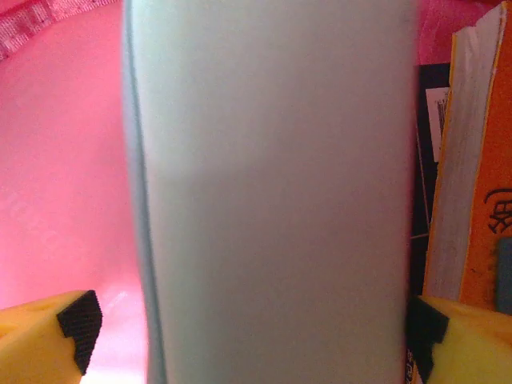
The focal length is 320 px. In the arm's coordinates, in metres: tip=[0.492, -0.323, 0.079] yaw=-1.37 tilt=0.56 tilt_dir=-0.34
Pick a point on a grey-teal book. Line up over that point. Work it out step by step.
Grey-teal book: at (272, 184)
Going straight down, the gripper lands at: (253, 309)
Error right in the picture ≈ 0.000 m
Error up in the picture ≈ 0.037 m
Picture right, in the arm's axes = (cos(yaw), sin(yaw)) = (cos(-1.37), sin(-1.37)) = (0.199, -0.980)
Picture up, in the arm's axes = (-sin(yaw), cos(yaw)) = (0.980, 0.199)
Move = error right * picture right + error up * picture up = 0.000 * (0.199, -0.980) + 0.037 * (0.980, 0.199) = (0.036, 0.007) m
Target = tip + move = (0.492, -0.323) + (0.036, 0.007) = (0.528, -0.316) m
Length of the move = sqrt(0.036^2 + 0.007^2) = 0.037 m
Lined up to begin with (within 0.02 m)? 0.037 >= 0.02, so no
